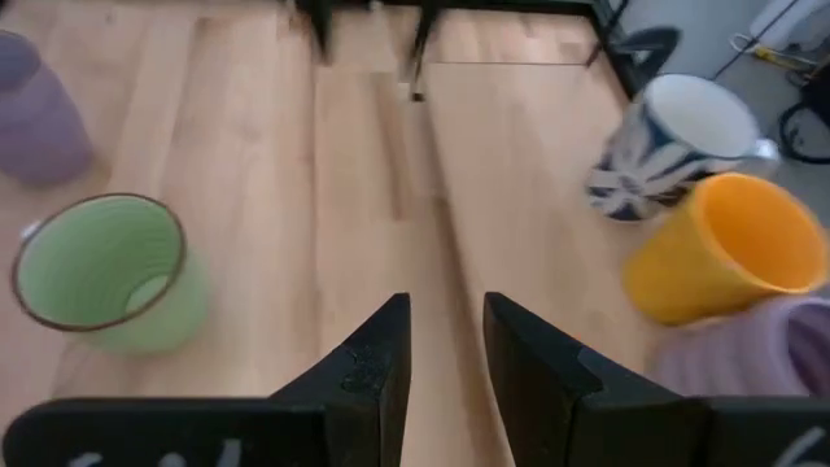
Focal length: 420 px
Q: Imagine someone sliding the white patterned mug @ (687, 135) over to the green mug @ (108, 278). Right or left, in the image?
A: left
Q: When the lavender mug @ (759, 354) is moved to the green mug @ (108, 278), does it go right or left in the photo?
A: left
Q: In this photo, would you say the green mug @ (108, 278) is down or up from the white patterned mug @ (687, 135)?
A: down
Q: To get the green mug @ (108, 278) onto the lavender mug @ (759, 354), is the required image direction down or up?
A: down
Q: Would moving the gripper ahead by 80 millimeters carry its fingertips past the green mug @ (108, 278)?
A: no
